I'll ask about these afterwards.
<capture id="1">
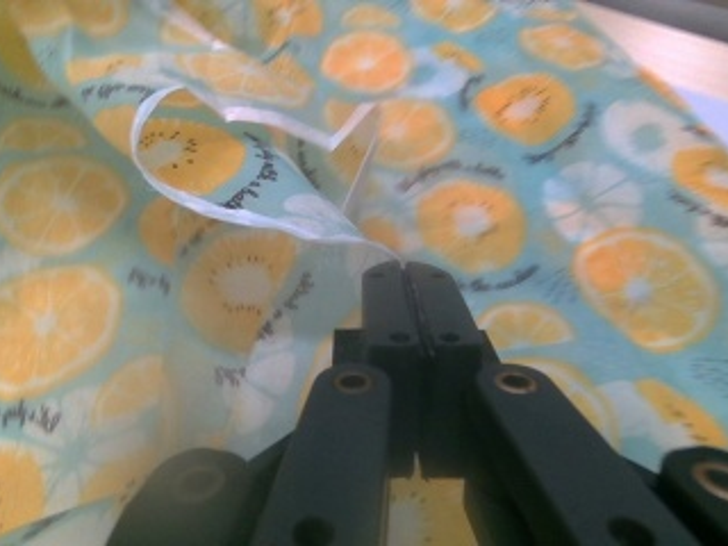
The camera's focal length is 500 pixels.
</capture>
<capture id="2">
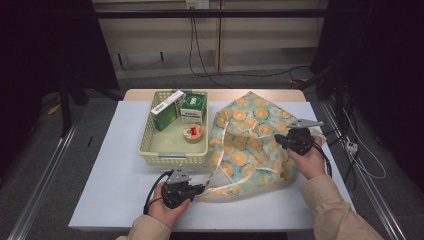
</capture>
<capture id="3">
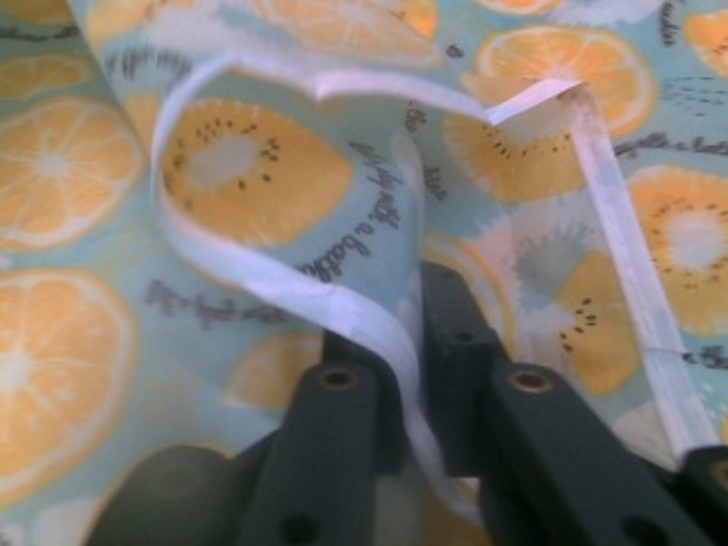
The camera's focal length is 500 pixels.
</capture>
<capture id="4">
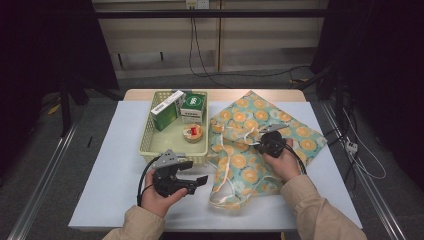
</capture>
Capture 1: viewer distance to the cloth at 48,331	0.17 m.
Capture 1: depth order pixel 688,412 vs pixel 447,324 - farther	Pixel 688,412.
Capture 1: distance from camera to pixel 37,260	0.18 m.
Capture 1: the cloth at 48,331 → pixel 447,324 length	0.15 m.
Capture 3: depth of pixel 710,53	0.15 m.
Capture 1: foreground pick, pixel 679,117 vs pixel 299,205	Pixel 299,205.
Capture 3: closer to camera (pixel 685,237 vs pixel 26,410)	Pixel 26,410.
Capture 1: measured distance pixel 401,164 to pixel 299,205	0.06 m.
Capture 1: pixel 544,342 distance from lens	0.17 m.
